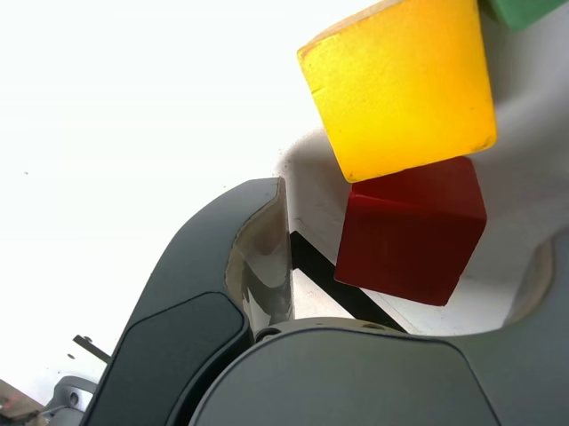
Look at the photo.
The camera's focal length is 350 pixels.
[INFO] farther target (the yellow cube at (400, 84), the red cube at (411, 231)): The red cube.
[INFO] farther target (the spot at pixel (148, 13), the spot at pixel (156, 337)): The spot at pixel (148, 13).
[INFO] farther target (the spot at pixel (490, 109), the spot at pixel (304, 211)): The spot at pixel (304, 211).
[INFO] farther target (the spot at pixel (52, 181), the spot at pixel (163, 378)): The spot at pixel (52, 181).
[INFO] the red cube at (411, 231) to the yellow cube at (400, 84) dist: 4.5 centimetres.
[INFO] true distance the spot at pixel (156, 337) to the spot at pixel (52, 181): 18.3 centimetres.
